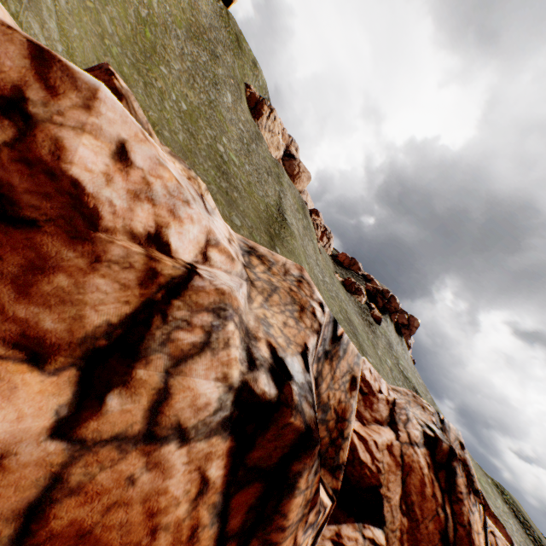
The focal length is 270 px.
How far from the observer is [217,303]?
487cm

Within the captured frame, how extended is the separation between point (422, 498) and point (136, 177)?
1855cm

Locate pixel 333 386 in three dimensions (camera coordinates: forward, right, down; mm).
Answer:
(8883, 1985, 3678)

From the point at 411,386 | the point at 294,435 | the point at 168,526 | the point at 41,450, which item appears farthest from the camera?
the point at 411,386

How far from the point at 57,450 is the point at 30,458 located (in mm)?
233

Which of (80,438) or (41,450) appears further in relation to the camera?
(80,438)

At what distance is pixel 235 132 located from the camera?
4197cm

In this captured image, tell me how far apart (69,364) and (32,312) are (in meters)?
0.80

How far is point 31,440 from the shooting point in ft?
9.73

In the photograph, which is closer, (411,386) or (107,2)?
(107,2)

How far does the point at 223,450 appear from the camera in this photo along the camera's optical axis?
4.63m

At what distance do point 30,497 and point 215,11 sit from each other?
78.1 meters

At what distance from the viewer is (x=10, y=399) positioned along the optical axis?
301 cm

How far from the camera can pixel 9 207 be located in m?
3.35

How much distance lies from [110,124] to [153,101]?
958 inches

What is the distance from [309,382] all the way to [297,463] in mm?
1552

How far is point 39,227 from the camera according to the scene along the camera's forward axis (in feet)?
11.5

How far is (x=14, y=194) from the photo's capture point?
3352mm

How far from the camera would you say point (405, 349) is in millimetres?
68562

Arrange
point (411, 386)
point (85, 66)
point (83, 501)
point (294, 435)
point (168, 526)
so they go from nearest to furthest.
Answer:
point (83, 501) < point (168, 526) < point (294, 435) < point (85, 66) < point (411, 386)

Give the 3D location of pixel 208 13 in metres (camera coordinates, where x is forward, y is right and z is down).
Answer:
(52.25, -12.33, -49.72)

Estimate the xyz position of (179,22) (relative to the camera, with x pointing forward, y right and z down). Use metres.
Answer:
(35.78, -12.24, -32.82)
